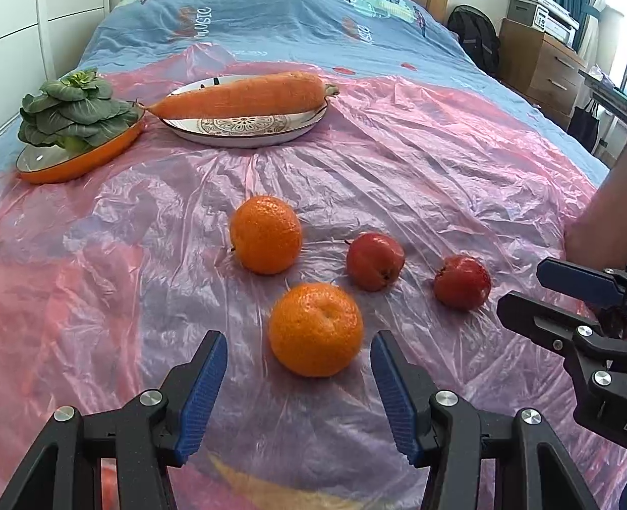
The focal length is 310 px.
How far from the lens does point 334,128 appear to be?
30.7 centimetres

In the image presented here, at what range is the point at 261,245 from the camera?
16.5cm

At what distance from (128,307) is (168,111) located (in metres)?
0.210

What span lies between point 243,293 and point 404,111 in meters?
0.337

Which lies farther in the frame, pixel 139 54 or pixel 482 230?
pixel 139 54

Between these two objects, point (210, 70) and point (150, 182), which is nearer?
point (150, 182)

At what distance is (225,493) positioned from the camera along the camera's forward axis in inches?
3.75

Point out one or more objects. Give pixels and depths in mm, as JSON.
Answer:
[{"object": "carrot plate", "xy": [244, 132], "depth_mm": 269}]

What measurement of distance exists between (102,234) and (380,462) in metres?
0.202

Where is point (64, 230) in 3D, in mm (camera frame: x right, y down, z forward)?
(-164, -17, 156)

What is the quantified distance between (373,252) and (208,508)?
0.493ft

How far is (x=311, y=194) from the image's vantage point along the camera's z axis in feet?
0.725

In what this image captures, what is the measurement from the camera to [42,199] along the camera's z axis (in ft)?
0.606

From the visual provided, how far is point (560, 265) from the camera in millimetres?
135

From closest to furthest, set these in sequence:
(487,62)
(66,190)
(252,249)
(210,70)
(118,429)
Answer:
(118,429)
(252,249)
(66,190)
(210,70)
(487,62)

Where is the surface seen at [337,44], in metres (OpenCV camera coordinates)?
(0.075, -0.578, 0.708)

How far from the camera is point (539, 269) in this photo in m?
0.148

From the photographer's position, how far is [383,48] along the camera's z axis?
0.774 meters
